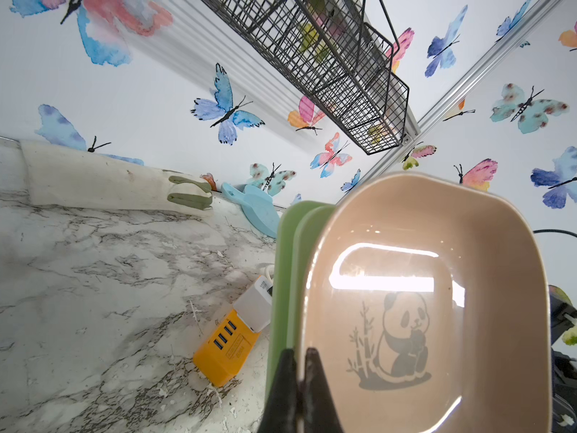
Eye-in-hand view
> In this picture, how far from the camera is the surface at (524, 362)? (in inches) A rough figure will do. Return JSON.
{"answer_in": 6}
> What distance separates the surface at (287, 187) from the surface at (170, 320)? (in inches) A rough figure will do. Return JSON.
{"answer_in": 18}
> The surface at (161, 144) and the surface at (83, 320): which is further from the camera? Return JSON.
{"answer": "surface at (161, 144)"}
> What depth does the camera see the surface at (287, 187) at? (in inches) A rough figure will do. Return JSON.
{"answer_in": 27}
